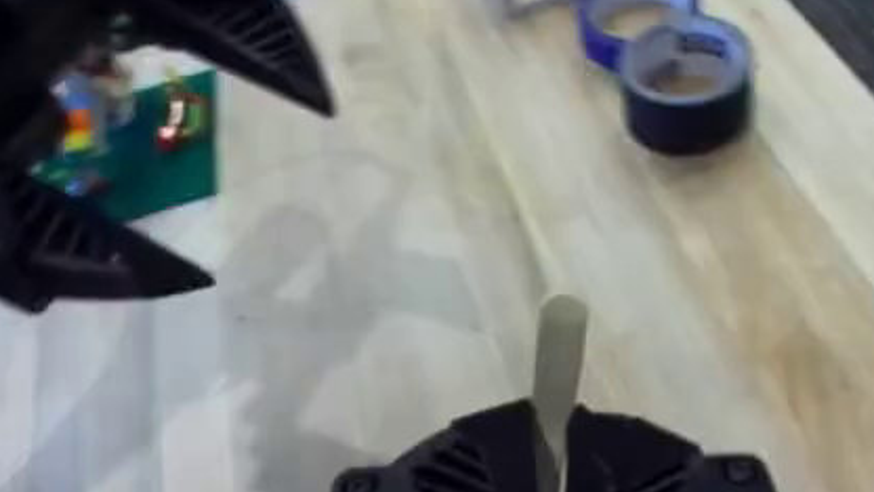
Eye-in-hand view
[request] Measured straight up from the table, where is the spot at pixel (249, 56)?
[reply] about 221 mm
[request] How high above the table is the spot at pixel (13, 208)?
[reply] about 246 mm
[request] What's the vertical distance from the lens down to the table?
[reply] about 410 mm
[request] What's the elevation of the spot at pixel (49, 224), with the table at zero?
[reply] about 237 mm
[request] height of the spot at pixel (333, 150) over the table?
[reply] about 0 mm
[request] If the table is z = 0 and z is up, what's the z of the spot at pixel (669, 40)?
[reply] about 37 mm
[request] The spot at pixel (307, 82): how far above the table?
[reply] about 208 mm
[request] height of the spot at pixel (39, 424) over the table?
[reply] about 0 mm
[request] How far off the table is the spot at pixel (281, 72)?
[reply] about 214 mm
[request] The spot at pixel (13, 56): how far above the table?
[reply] about 256 mm
